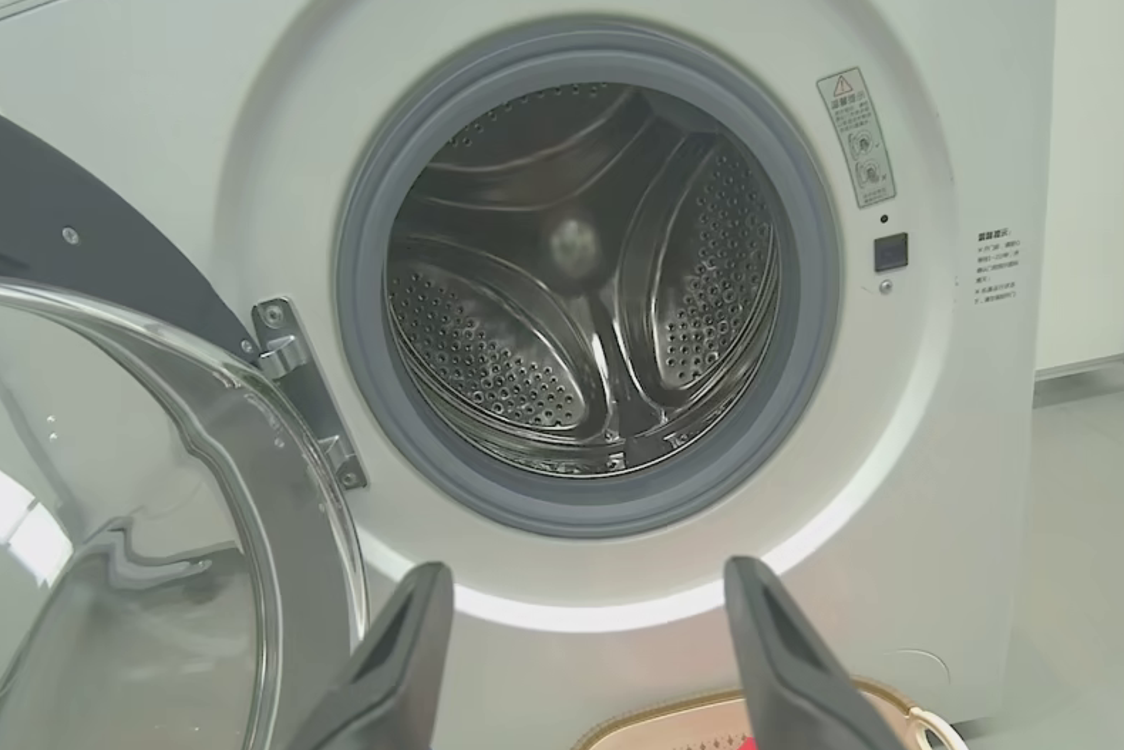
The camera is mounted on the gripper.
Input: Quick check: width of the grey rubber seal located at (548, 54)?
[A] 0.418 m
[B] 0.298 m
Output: B
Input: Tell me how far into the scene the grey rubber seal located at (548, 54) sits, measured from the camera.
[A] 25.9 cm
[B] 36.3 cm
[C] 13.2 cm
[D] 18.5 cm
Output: B
